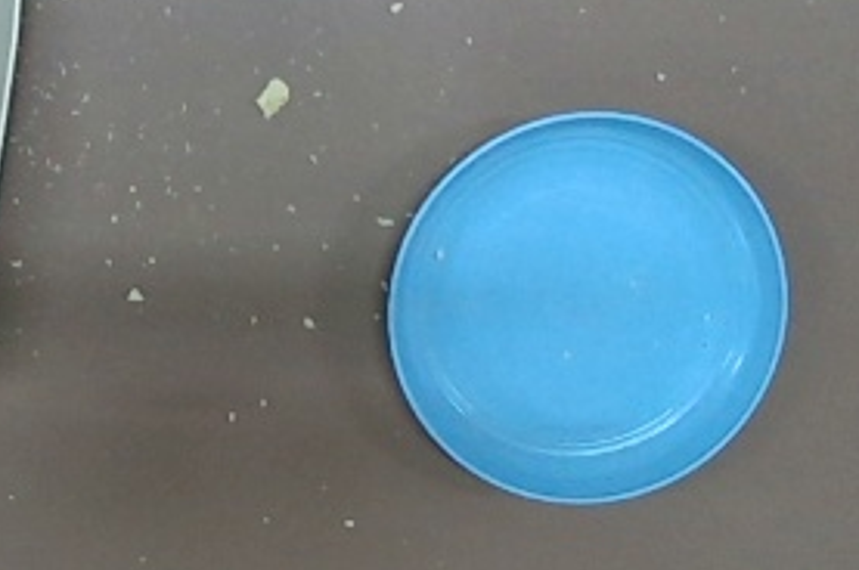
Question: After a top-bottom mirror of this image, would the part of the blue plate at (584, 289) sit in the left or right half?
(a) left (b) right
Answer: (b) right

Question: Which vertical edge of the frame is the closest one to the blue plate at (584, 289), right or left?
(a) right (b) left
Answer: (a) right

